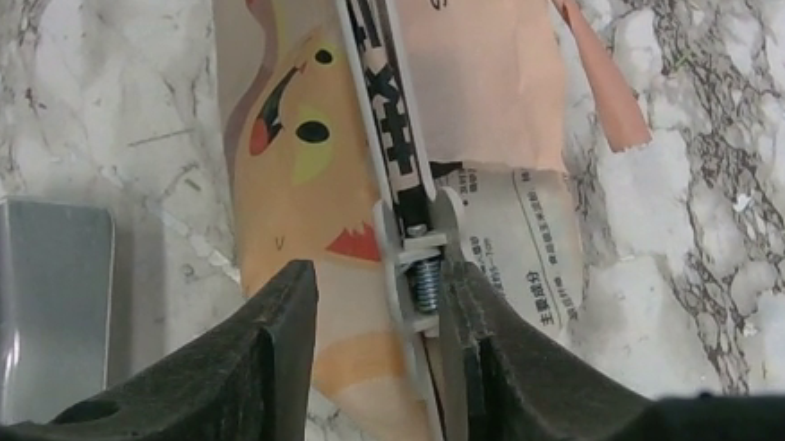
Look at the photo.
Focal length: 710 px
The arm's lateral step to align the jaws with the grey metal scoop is 7 in to the left.
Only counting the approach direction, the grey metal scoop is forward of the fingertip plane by 3 in.
